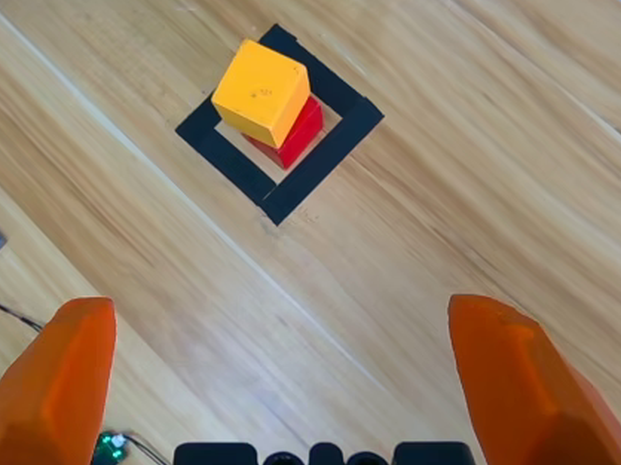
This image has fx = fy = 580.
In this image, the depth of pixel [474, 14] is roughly 407 millimeters.
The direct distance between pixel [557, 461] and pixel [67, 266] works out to 363 millimeters.
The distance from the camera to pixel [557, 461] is 108 millimeters.
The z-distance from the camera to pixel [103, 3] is 433 millimeters.
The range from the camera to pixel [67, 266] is 399 millimeters.
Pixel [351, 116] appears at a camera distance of 402 millimeters.
